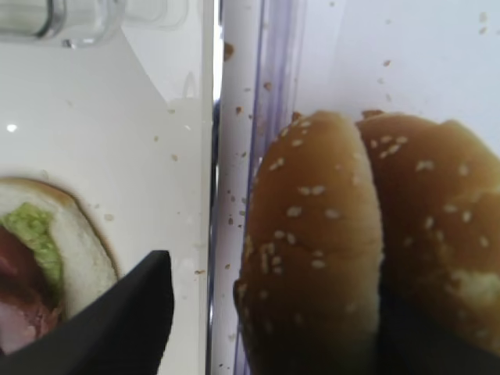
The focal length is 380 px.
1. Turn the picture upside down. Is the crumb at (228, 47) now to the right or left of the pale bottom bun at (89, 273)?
left
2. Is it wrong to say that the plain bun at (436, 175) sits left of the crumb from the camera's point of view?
yes
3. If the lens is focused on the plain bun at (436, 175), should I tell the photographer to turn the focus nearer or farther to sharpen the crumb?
farther
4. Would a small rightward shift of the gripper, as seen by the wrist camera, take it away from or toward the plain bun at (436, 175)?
toward
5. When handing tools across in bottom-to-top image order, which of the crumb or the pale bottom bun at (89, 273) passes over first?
the pale bottom bun
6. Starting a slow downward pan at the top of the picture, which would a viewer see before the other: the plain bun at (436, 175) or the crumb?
the crumb
